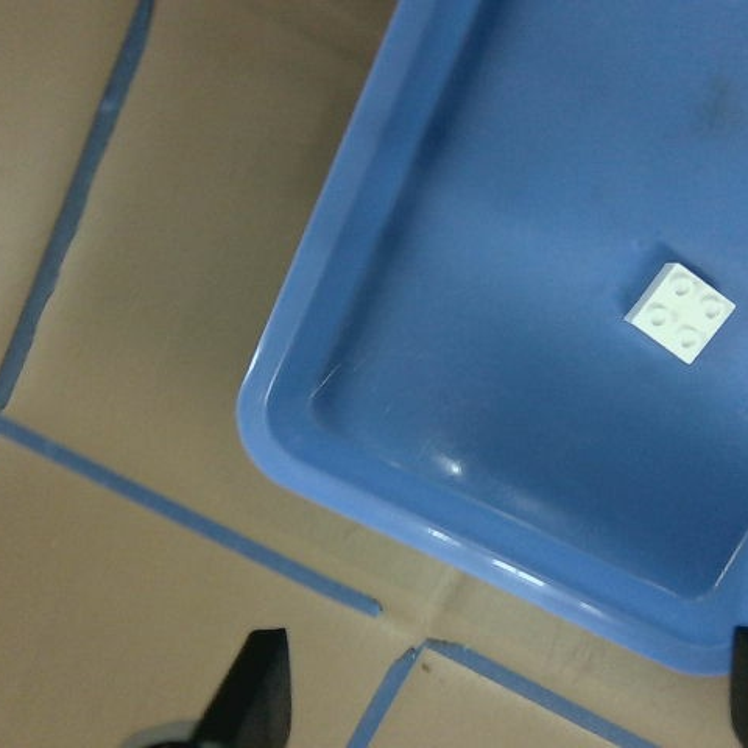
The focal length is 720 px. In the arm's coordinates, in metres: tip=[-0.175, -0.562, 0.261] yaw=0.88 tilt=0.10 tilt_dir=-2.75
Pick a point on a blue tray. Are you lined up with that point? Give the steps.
Blue tray: at (451, 385)
Where the gripper would land: (522, 469)
Offset right in the picture ~ -0.033 m
Offset up in the picture ~ 0.041 m
Picture right, in the arm's axes = (cos(yaw), sin(yaw)) = (cos(0.88), sin(0.88)) = (0.637, 0.771)
Picture up, in the arm's axes = (-sin(yaw), cos(yaw)) = (-0.771, 0.637)
Move = offset right * picture right + offset up * picture up = -0.033 * (0.637, 0.771) + 0.041 * (-0.771, 0.637) = (-0.053, 0.001) m
Target = tip + move = (-0.175, -0.562) + (-0.053, 0.001) = (-0.228, -0.561) m
Distance to move = sqrt((-0.053)**2 + 0.001**2) = 0.053 m
Lined up (within 0.02 m)? 0.053 >= 0.02, so no
